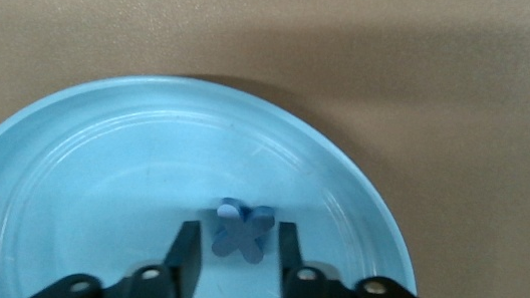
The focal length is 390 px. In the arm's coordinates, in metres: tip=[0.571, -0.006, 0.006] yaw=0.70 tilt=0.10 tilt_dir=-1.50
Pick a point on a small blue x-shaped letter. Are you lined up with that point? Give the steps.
Small blue x-shaped letter: pixel (242, 230)
Where the gripper would land: (237, 257)
Offset right in the picture ≈ 0.002 m
Offset up in the picture ≈ 0.014 m
Picture right, in the arm's axes = (cos(yaw), sin(yaw)) = (cos(0.70), sin(0.70)) = (0.765, 0.644)
Picture up, in the arm's axes = (-sin(yaw), cos(yaw)) = (-0.644, 0.765)
Move = offset right × picture right + offset up × picture up = 0.002 × (0.765, 0.644) + 0.014 × (-0.644, 0.765) = (-0.007, 0.012) m
Target = tip + move = (0.571, -0.006) + (-0.007, 0.012) = (0.564, 0.006) m
Length of the move = √((-0.007)² + 0.012²) = 0.014 m
Lined up (within 0.02 m)? 0.014 < 0.02, so yes
